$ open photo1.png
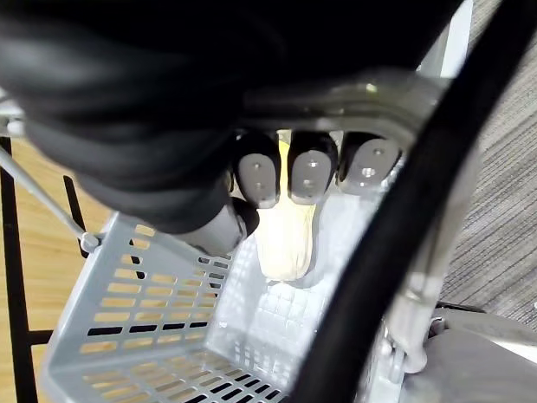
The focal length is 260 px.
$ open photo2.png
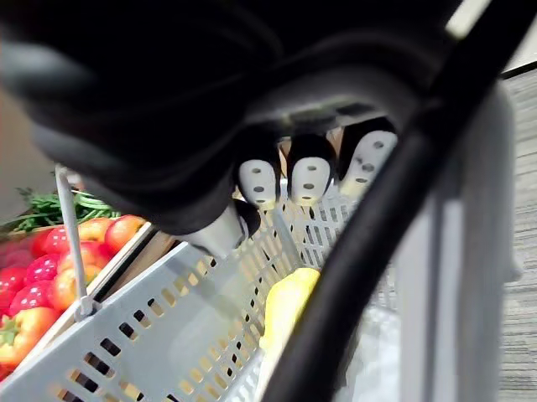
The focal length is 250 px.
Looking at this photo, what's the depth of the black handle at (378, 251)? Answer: 49 mm
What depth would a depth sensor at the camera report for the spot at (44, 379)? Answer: 170 mm
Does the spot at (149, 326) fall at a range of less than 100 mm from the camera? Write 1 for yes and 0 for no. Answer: 0
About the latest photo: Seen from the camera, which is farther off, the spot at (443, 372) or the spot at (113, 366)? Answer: the spot at (113, 366)
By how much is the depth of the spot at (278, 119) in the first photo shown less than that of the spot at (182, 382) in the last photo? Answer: 164 mm
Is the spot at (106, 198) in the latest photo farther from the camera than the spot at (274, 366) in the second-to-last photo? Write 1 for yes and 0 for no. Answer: 0
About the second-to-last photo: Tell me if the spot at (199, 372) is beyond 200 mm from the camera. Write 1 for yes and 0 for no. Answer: 1
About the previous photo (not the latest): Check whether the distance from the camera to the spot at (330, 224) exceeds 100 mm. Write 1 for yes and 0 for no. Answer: 1
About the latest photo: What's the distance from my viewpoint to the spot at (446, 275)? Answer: 60 mm
